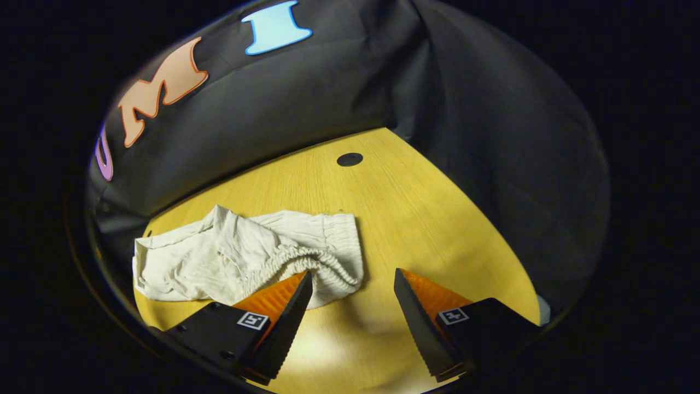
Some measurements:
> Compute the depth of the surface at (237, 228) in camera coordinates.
23.8 cm.
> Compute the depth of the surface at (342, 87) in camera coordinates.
34.2 cm.
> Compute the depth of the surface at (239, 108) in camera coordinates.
30.3 cm.
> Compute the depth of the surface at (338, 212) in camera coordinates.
26.0 cm.
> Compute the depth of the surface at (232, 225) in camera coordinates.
23.9 cm.
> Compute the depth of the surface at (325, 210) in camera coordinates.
26.6 cm.
